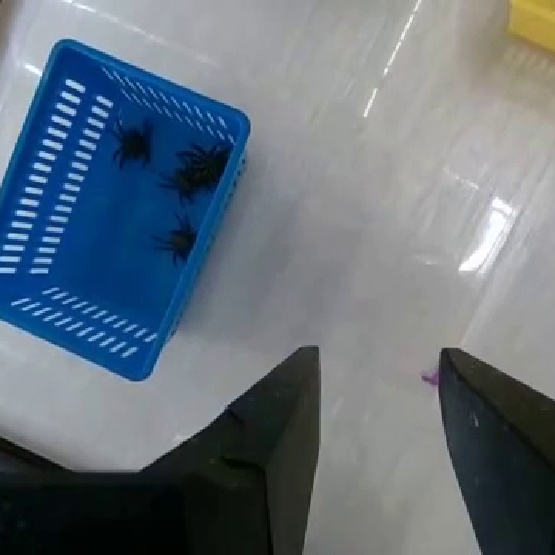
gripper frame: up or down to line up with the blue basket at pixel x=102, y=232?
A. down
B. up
A.

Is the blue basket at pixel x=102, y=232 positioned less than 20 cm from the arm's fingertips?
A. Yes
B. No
B.

